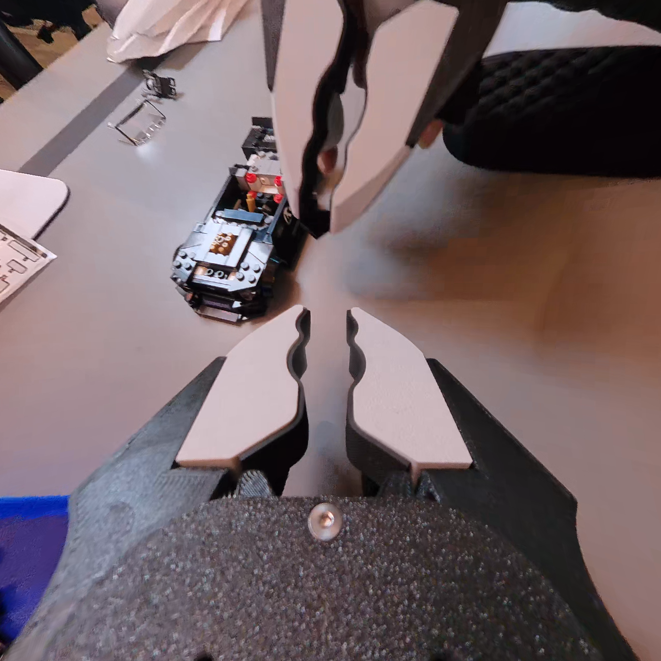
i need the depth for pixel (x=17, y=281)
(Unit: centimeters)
23.3 cm.
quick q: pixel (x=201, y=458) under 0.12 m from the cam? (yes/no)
Yes.
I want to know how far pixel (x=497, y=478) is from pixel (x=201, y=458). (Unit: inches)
2.6 in.
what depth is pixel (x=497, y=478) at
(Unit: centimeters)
6.0 cm.
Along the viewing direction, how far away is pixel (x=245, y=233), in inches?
7.3 in.
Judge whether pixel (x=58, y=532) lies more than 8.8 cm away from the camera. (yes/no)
Yes.
